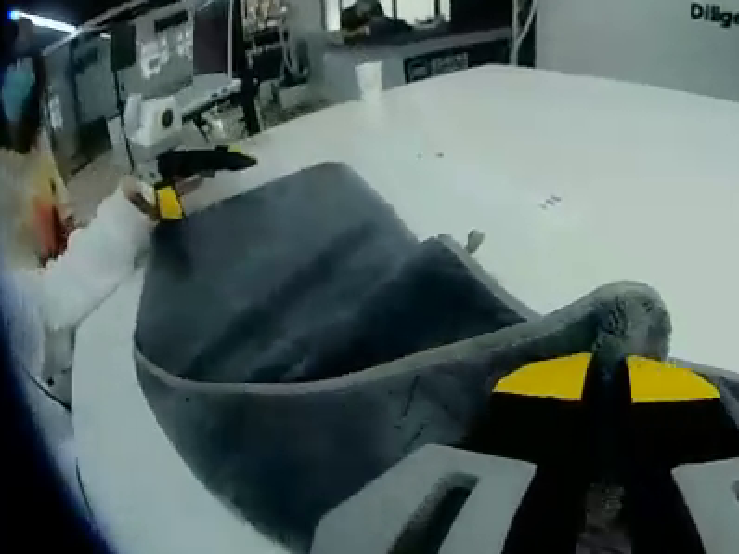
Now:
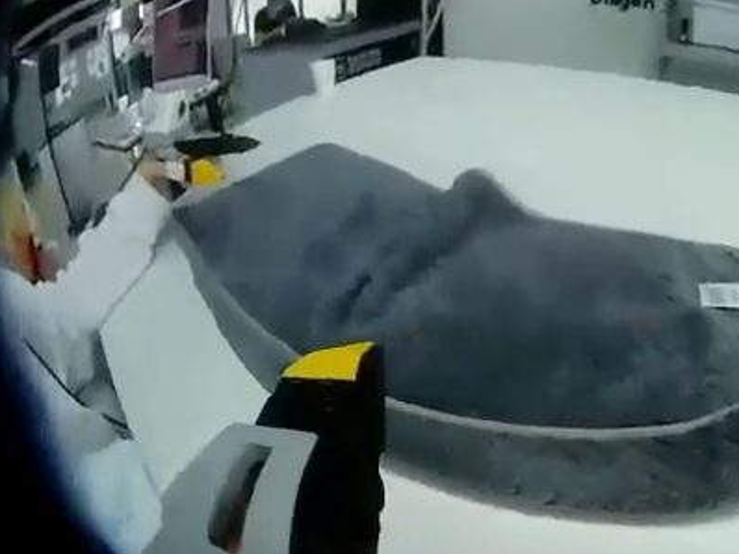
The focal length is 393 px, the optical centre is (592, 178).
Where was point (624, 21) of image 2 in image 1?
[726, 38]
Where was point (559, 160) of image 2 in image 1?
[609, 218]
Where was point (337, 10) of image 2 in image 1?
[429, 12]
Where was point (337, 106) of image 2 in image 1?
[373, 117]
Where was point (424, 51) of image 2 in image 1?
[514, 58]
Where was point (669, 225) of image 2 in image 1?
out of view
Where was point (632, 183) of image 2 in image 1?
[706, 267]
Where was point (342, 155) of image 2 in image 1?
[343, 180]
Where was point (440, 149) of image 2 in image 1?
[457, 185]
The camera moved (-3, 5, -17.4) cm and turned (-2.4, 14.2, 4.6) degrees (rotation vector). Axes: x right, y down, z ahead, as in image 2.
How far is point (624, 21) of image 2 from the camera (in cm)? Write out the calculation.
In image 1: (726, 38)
Lens distortion: too large to triangulate
Estimated depth ≈ 257.1 cm
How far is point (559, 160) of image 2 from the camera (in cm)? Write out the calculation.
In image 1: (609, 218)
Lens distortion: small
Corrected for the turn = (609, 218) rotated by (2.4, -14.2, -4.6) degrees = (513, 204)
Parallax in x = 513 - 559 = -46 px
Pixels from centre = 513 - 592 = -79 px
Depth = (focal length * move right - pixels from centre * move ahead) / parallax = (393 * (-3) - (-79) * (-17.4)) / (-46) = (-1179 - 1374.6) / (-46) = -2553.6 / (-46) = 55.5 cm
